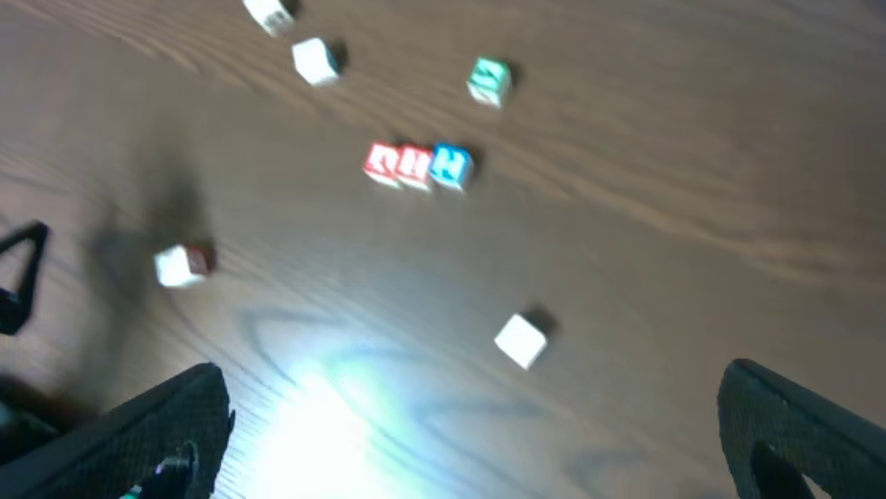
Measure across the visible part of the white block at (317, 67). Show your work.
Actual span ≈ 4.6 cm
Edges: (304, 40), (326, 83)
Apparent span = √((326 - 304)² + (83 - 40)²) = 48 px
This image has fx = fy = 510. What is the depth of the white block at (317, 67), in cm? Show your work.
Distance = focal length · actual span / apparent span = 510 · 4.6 / 48 = 48.9 cm
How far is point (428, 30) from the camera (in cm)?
52.2
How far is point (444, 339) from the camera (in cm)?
45.6
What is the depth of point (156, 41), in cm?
58.1
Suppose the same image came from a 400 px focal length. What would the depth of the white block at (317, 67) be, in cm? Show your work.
Distance = focal length · actual span / apparent span = 400 · 4.6 / 48 = 38.3 cm
